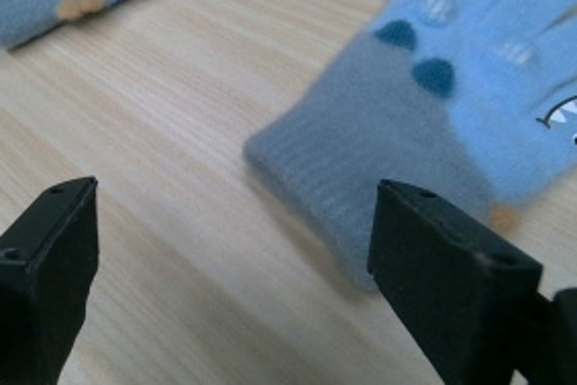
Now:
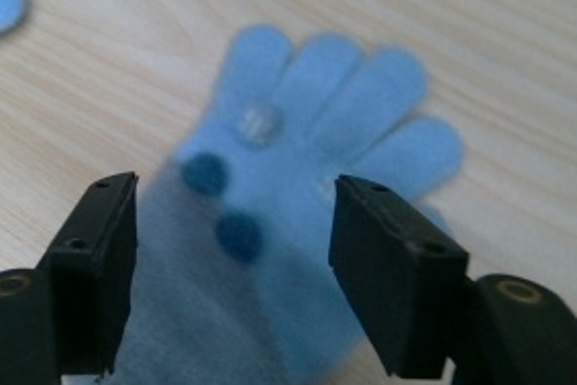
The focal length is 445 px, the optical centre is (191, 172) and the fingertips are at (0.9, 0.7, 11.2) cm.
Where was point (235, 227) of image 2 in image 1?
[429, 69]
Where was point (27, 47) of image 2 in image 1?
out of view
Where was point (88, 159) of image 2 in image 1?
[278, 48]
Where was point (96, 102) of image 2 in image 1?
[284, 11]
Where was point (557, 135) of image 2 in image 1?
out of view
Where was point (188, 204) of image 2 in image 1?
[383, 56]
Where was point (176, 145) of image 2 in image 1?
[362, 28]
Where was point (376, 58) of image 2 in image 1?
out of view
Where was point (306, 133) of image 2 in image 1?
[480, 18]
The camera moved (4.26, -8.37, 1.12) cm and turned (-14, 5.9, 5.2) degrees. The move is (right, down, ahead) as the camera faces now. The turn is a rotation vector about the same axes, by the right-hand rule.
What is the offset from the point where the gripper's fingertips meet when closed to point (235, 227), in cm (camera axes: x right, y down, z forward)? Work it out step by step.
In image 1: (429, 69)
Lens distortion: small
Without the rotation = (429, 69) rotated by (14, -5.9, -5.2) degrees = (377, -67)
Shift in y = -67 − 227 = -294 px
Pixels from centre = -67 − 172 = -239 px
Depth = (focal length × move down − pixels from centre × move ahead) ÷ shift = (445 × (-8.37) − (-239) × 1.12) ÷ (-294) = (-3724.65 − (-267.68)) ÷ (-294) = -3456.97 ÷ (-294) = 11.8 cm
Right of the camera = (x − centre x) × depth ÷ focal length = (235 − 191) × 11.8 ÷ 445 = 1.2 cm
Down from the camera = (y − centre y) × depth ÷ focal length = (227 − 172) × 11.8 ÷ 445 = 1.5 cm
From the fingertips = (right, down, depth) − fingertips = (1.2, 1.5, 11.8) − (0.9, 0.7, 11.2) = (0.3, 0.8, 0.6) cm
Between the fingers? yes
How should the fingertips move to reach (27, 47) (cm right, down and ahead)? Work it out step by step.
In image 1: out of view, so can't triangulate
Depth ≈ 15.1 cm
Right of the camera = (x − centre x) × depth ÷ focal length = (27 − 191) × 15.1 ÷ 445 = -5.6 cm
Down from the camera = (y − centre y) × depth ÷ focal length = (47 − 172) × 15.1 ÷ 445 = -4.2 cm
From the fingertips = (right, down, depth) − fingertips = (-5.6, -4.2, 15.1) − (0.9, 0.7, 11.2) = (-6.5, -4.9, 3.9) cm
Between the fingers? no
